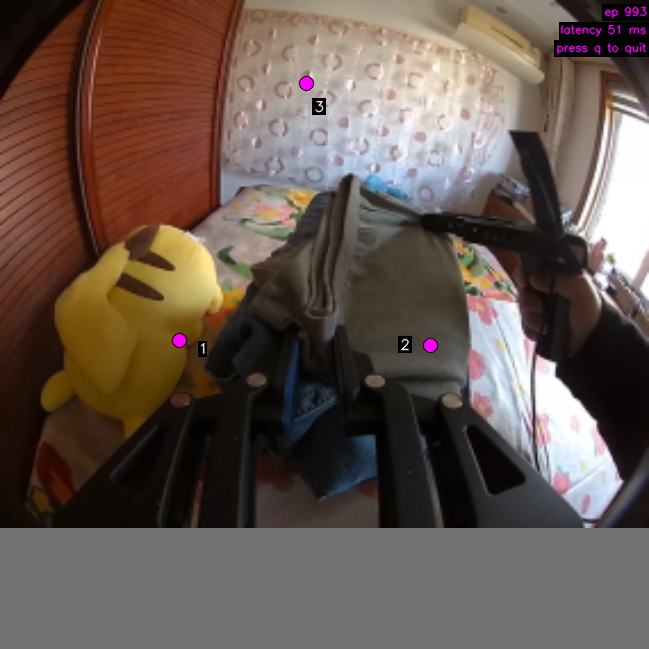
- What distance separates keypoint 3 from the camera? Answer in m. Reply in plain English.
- The depth is 1.406 meters.
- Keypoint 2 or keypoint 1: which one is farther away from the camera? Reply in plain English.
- Keypoint 1 is deeper.
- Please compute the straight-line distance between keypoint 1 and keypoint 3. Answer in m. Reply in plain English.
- Estimated: 1.797 meters.
